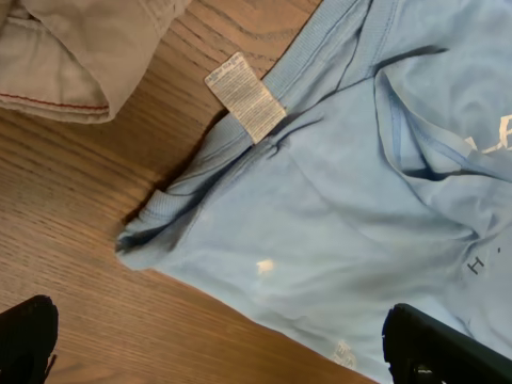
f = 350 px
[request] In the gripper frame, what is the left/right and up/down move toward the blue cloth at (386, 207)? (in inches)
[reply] right by 4.7 in / down by 1.9 in
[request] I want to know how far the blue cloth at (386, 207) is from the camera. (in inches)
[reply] 9.9 in
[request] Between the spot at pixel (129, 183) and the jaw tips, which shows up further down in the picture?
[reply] the jaw tips
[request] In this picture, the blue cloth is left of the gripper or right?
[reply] right
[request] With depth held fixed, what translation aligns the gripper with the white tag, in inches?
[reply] right by 0.3 in / up by 1.6 in
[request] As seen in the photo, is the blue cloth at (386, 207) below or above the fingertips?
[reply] above
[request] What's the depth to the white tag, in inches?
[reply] 7.9 in
